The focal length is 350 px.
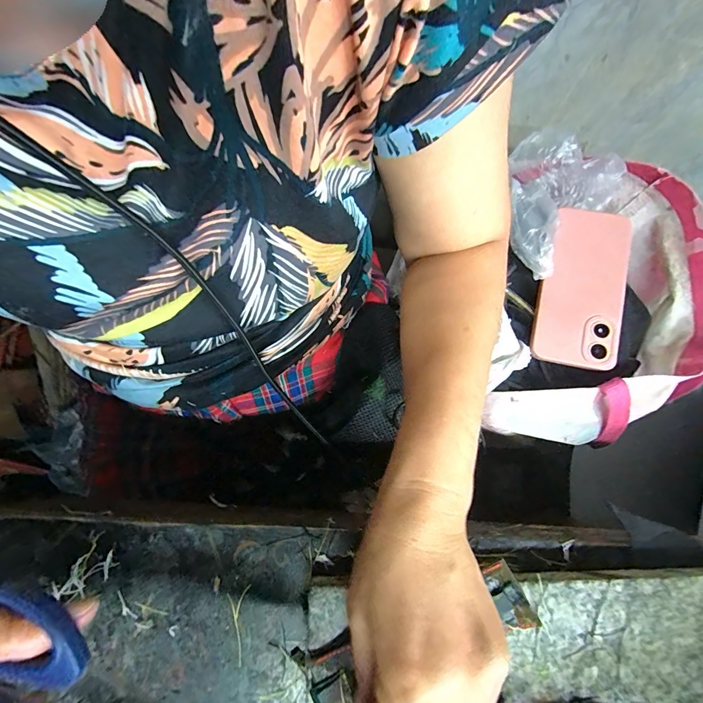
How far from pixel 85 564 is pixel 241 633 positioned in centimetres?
10.6

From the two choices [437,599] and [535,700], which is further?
[535,700]

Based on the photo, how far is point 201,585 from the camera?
8.57 inches

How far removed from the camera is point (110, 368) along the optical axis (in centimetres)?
30.1

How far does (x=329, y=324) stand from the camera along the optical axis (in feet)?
1.12

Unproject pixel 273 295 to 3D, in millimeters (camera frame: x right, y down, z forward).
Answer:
(-56, -40, 250)

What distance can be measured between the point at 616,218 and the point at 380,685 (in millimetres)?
440

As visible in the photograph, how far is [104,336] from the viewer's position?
244 mm

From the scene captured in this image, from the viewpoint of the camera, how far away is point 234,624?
213 millimetres

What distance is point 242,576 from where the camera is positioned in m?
0.22

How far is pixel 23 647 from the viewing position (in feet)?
0.47

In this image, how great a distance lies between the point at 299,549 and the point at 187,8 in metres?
0.27

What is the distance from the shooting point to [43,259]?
0.635 feet

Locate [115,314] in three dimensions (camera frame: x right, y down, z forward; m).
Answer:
(-0.157, -0.024, 0.233)

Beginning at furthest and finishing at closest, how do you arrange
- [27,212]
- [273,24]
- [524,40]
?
[27,212]
[524,40]
[273,24]

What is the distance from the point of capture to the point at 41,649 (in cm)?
14.5

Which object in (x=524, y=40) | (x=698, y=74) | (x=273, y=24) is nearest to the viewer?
(x=273, y=24)

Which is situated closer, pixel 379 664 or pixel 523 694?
pixel 379 664

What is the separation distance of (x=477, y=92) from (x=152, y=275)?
208 millimetres

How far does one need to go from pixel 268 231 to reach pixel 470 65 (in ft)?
0.42

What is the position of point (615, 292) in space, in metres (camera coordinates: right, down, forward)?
(0.264, -0.058, 0.343)

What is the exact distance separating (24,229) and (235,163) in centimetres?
11.5
